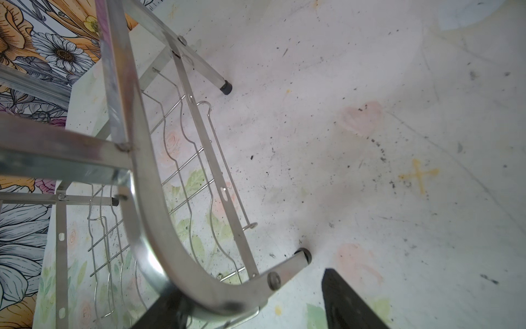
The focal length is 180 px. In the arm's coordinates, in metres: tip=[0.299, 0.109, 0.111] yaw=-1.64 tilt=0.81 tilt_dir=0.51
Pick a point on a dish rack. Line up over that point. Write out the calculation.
Dish rack: pixel (223, 291)
Going straight down, the gripper lands at: (281, 263)
Offset right in the picture ~ -0.006 m
Offset up in the picture ~ 0.000 m
Picture right, in the arm's axes = (cos(yaw), sin(yaw)) = (cos(-1.64), sin(-1.64)) = (-0.069, -0.998)
Picture up, in the arm's axes = (-sin(yaw), cos(yaw)) = (0.998, -0.069)
Move = offset right * picture right + offset up * picture up = -0.006 * (-0.069, -0.998) + 0.000 * (0.998, -0.069) = (0.000, 0.006) m
New position = tip + move = (0.299, 0.109) + (0.000, 0.006) = (0.299, 0.115) m
Distance to move = sqrt(0.000**2 + 0.006**2) = 0.006 m
Lined up before moving (within 0.02 m)? 0.006 < 0.02, so yes
